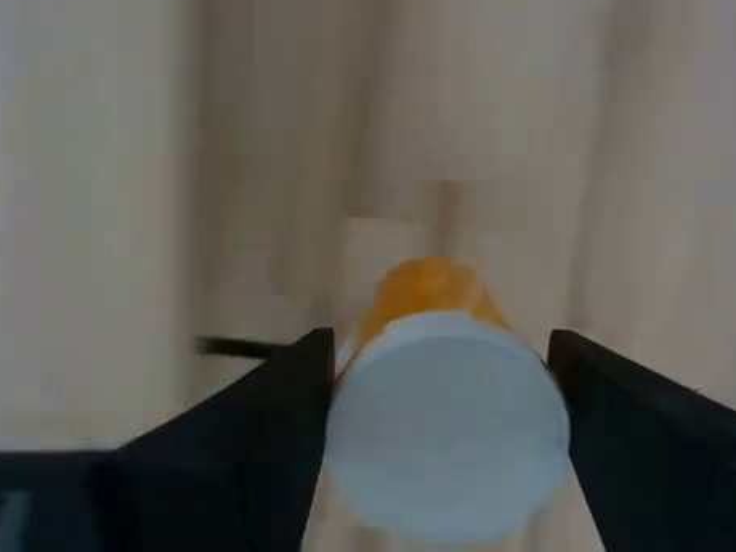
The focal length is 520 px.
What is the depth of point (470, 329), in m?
0.091
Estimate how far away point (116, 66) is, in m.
0.298
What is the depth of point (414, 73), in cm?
28.4
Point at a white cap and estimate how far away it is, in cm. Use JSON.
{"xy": [448, 461], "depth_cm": 9.4}
